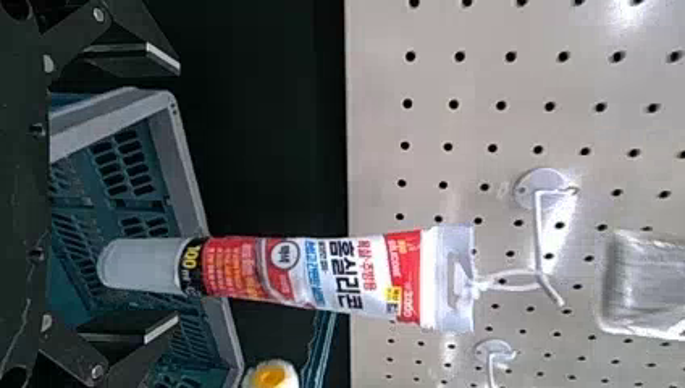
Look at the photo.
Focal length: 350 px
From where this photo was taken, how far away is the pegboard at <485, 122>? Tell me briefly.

I'd estimate 8.9 in.

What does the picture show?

A sideways view of a tube with Korean writing hanging from a hook on a pegboard, with a crate and gripper parts on the left.

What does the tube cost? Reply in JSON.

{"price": null, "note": "can't tell from the photo"}

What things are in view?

A labelled tube, a pegboard with hooks, a plastic crate, a clear-wrapped item, a small white and yellow object, and dark gripper parts.

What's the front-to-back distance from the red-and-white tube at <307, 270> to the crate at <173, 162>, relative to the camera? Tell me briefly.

Something like 3.3 in.

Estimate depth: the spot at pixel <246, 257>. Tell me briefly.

7.0 in, roughly.

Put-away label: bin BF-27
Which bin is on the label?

The label says bin BF-27.

